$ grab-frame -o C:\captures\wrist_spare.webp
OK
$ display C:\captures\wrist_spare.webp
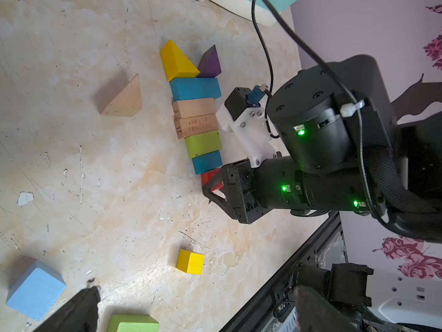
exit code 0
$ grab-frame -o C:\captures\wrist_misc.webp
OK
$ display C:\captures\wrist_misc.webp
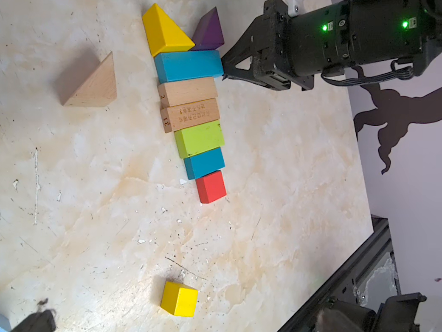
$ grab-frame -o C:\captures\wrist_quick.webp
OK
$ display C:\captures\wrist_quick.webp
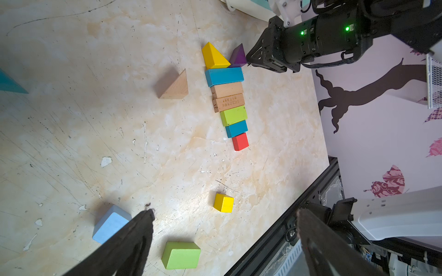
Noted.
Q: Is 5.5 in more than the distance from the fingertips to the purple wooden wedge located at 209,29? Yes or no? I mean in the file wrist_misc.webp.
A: no
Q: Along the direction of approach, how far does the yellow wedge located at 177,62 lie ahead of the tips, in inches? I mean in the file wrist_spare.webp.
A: 10.1 in
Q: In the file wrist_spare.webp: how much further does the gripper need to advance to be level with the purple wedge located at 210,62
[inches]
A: 11.9 in
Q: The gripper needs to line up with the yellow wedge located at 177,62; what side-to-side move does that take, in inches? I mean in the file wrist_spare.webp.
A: 0.8 in left
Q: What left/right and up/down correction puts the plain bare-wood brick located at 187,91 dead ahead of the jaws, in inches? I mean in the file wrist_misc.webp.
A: 0.3 in right; 0.6 in up
